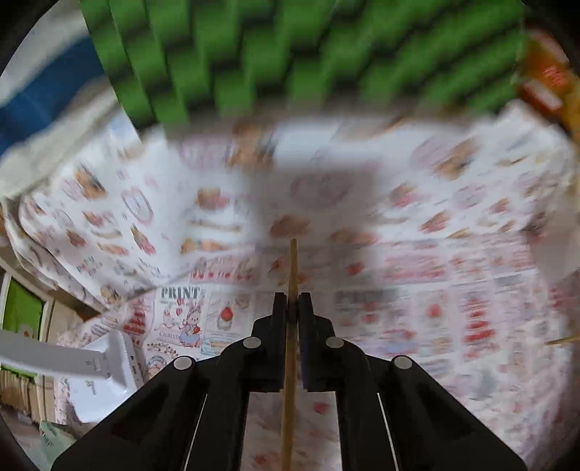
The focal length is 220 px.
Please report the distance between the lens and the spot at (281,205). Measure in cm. I'd estimate 14.8 centimetres.
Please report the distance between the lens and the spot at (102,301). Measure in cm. I'd estimate 22.2 centimetres.
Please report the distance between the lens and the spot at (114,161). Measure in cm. I'd estimate 10.4 centimetres.
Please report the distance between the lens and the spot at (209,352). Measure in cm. I'd estimate 15.6 centimetres.
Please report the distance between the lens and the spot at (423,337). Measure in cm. I'd estimate 14.1 centimetres.
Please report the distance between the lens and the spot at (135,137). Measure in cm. I'd estimate 9.3 centimetres.
